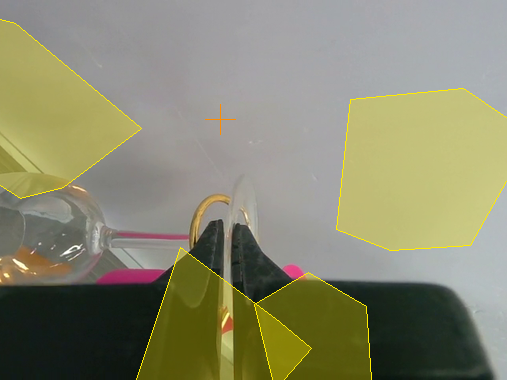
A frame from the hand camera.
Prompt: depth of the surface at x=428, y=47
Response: Around 25.4 cm

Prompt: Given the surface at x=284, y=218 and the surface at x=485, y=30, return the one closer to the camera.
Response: The surface at x=485, y=30

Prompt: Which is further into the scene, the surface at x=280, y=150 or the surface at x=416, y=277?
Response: The surface at x=416, y=277

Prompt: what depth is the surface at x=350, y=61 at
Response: Around 27.0 cm

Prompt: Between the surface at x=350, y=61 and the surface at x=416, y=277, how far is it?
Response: Around 30.0 cm

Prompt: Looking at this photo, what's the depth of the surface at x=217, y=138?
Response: Around 34.6 cm

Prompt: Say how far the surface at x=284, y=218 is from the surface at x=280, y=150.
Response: Around 10.2 cm

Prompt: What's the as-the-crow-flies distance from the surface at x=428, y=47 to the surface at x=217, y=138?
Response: Around 19.4 cm

